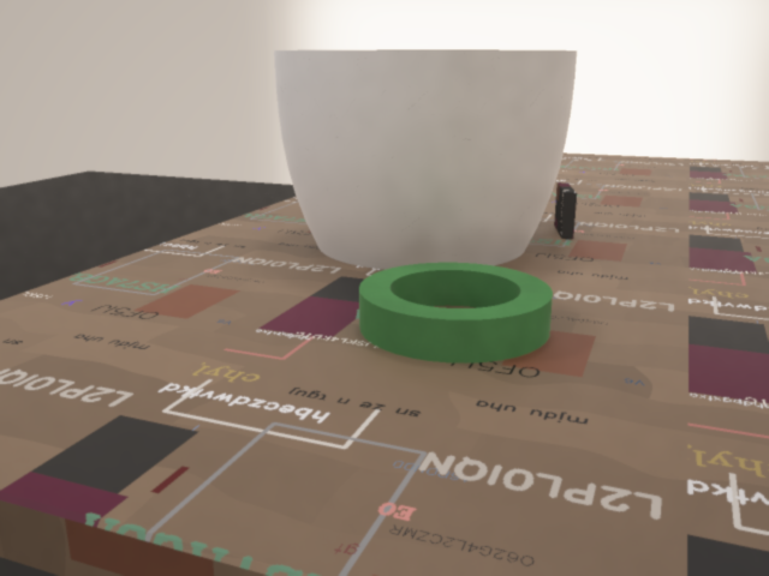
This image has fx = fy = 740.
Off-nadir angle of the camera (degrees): 73
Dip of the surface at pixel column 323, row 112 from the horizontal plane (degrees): 87
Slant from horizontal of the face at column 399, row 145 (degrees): 84
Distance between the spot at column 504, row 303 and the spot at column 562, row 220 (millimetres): 217
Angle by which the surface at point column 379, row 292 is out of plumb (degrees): 90
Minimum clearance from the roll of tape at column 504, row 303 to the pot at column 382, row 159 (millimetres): 48
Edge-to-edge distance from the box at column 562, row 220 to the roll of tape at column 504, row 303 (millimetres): 192
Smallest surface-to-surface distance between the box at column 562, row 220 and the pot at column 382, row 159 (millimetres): 20
